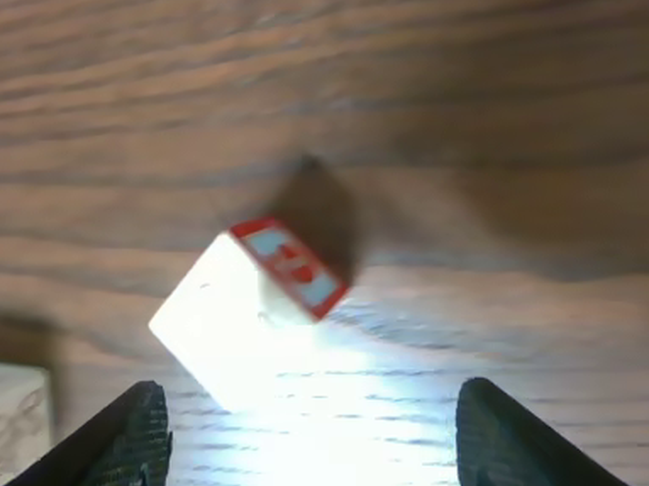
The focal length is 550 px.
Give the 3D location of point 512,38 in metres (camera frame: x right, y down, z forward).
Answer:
(0.042, -0.046, 0.123)

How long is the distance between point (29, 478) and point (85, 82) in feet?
0.41

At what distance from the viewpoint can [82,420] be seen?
17.5 centimetres

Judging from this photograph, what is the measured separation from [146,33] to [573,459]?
141mm

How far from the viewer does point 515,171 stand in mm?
127

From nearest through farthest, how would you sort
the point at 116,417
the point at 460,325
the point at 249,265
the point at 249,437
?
the point at 116,417 → the point at 249,265 → the point at 460,325 → the point at 249,437

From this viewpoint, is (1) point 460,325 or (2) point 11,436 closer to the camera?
(1) point 460,325

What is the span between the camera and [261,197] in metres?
0.15

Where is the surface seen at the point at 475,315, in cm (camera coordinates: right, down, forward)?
(3.6, 1.7, 13.5)

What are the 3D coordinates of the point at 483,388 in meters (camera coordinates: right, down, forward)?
(0.025, 0.023, 0.090)

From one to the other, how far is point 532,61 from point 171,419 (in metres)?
0.14

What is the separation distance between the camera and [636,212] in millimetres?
121

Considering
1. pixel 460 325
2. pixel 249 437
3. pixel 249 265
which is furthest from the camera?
pixel 249 437

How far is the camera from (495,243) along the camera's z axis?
131 mm

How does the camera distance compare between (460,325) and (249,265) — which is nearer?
(249,265)

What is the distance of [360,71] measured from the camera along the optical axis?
134 mm

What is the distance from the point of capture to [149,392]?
0.09 m

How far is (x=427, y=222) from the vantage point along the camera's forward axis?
135 millimetres

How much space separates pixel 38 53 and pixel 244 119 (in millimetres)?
71

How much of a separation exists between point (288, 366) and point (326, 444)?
23 mm

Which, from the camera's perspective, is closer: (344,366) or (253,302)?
(253,302)

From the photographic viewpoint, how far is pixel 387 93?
133 millimetres

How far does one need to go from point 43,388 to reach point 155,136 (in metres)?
0.09
